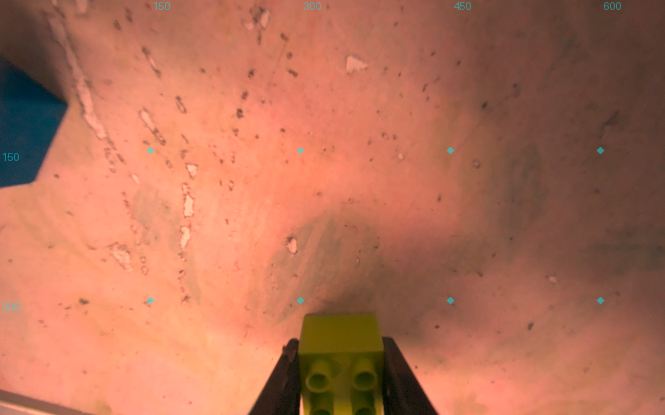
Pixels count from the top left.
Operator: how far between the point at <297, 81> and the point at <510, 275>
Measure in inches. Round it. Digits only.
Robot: 4
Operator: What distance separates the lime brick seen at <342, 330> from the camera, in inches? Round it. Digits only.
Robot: 4
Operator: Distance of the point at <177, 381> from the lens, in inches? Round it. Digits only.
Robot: 4
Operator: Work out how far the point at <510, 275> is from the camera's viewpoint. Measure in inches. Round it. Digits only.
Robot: 4
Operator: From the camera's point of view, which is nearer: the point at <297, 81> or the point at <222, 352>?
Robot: point at <297, 81>
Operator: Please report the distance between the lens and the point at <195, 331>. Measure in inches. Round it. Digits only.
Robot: 4
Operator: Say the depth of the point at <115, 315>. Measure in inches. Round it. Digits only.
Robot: 4
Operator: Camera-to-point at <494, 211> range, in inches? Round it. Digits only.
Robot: 4
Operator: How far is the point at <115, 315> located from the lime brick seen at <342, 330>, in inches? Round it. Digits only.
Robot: 4
